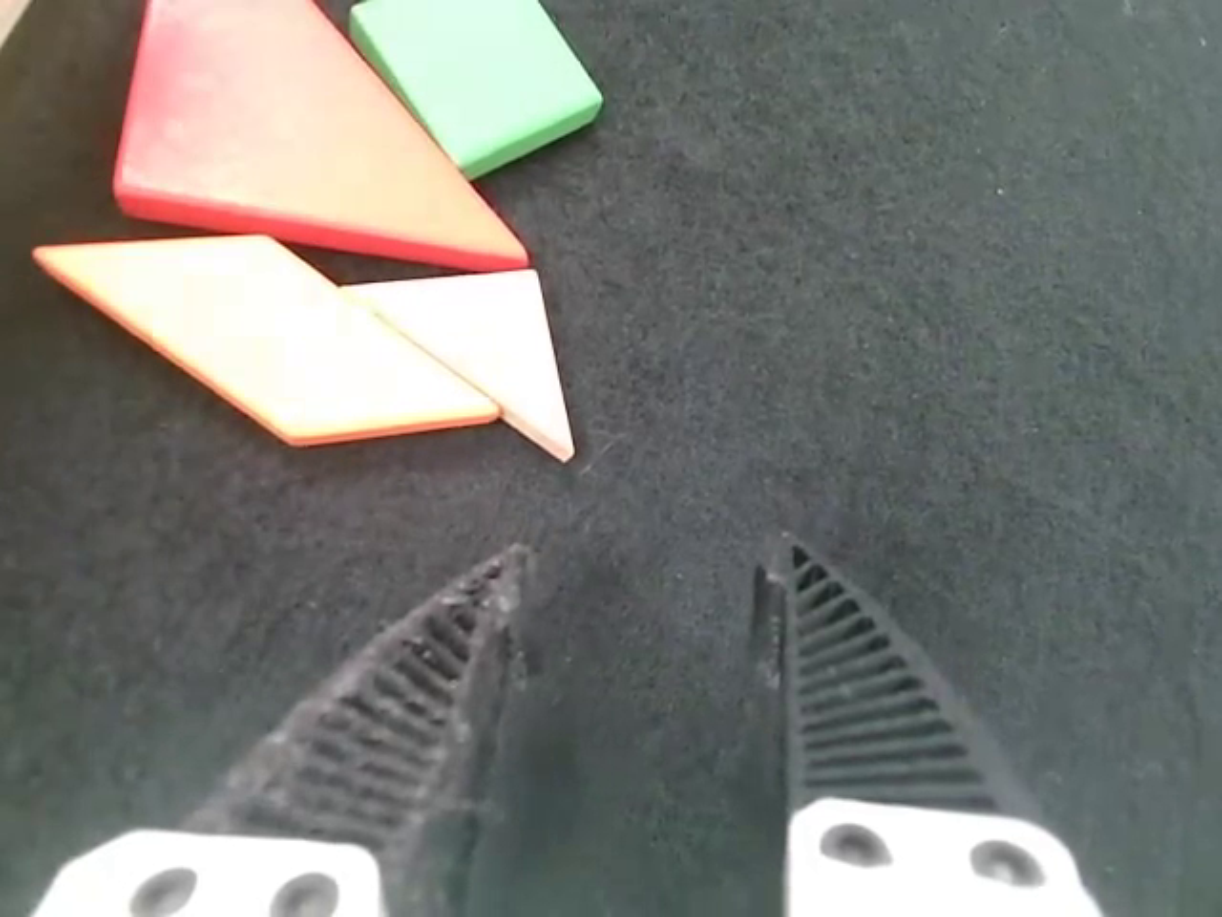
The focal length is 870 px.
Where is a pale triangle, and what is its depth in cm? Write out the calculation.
Pixel: (487, 344)
Endpoints: (457, 373), (538, 273)
Apparent size = √((538 − 457)² + (373 − 273)²) = 129 px
Real size ≈ 2.3 cm
Distance from the camera = focal length × real size / apparent size = 870 × 2.3 / 129 = 15.5 cm
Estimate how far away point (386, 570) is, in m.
0.141
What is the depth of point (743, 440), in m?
0.164
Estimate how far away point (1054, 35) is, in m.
0.210
